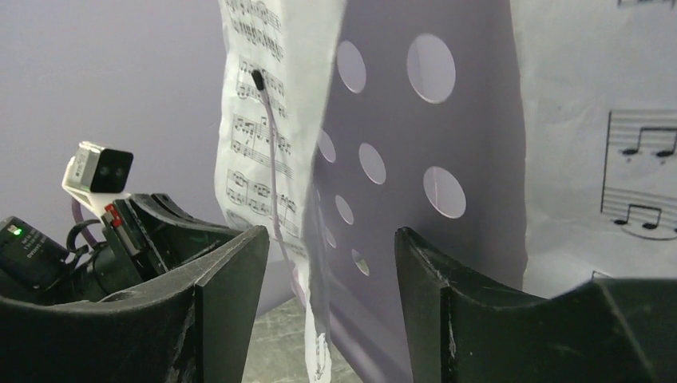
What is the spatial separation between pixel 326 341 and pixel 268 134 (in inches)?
5.77

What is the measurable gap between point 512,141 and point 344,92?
0.084 meters

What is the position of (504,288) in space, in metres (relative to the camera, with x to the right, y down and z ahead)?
(0.037, 0.023, 0.080)

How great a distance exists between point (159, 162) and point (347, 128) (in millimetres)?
575

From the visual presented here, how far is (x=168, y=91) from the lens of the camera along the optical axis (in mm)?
598

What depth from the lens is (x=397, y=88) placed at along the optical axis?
12.3cm

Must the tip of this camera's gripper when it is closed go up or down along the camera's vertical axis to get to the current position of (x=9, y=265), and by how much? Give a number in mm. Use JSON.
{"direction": "down", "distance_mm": 42}

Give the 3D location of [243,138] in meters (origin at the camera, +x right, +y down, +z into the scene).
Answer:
(-0.078, -0.040, 0.268)

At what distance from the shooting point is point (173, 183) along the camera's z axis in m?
0.649

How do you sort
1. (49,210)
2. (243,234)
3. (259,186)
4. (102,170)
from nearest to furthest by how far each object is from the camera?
(243,234)
(259,186)
(102,170)
(49,210)

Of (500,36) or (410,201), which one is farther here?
(410,201)

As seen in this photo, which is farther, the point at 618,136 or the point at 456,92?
the point at 456,92

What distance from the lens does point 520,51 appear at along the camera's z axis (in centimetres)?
7.6

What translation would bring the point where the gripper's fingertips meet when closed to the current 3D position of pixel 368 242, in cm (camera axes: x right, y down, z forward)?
(1.8, 0.9, 3.4)

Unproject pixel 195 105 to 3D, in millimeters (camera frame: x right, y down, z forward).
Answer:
(-268, -151, 618)

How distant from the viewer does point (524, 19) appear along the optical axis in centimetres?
7.2

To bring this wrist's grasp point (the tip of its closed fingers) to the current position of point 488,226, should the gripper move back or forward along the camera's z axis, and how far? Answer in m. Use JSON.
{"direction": "back", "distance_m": 0.041}

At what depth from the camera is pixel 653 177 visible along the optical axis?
0.218ft

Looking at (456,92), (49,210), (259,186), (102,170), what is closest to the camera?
(456,92)

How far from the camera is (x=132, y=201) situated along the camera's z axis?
0.996 feet

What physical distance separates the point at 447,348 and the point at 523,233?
43mm

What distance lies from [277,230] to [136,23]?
1.624 ft

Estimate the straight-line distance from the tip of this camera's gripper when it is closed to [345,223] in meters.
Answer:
0.053

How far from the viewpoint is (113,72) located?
56.2 centimetres

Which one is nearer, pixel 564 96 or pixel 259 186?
pixel 564 96

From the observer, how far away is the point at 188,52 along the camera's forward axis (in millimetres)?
589

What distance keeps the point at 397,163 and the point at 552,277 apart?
67 millimetres
